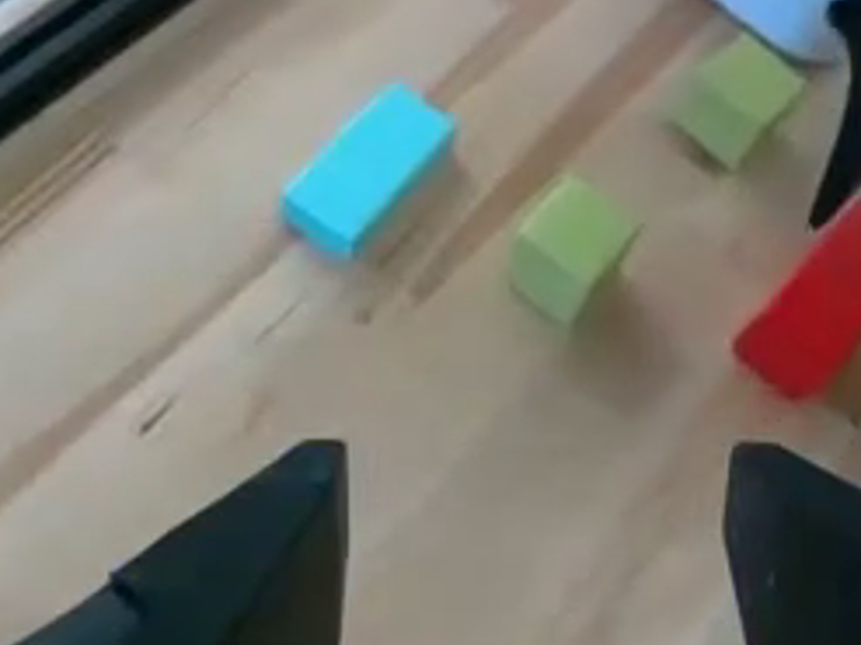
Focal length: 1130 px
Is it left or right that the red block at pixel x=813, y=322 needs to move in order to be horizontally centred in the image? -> Left
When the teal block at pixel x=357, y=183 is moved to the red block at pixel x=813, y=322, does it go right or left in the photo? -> Right
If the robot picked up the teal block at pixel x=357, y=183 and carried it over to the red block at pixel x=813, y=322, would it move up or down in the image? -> Down
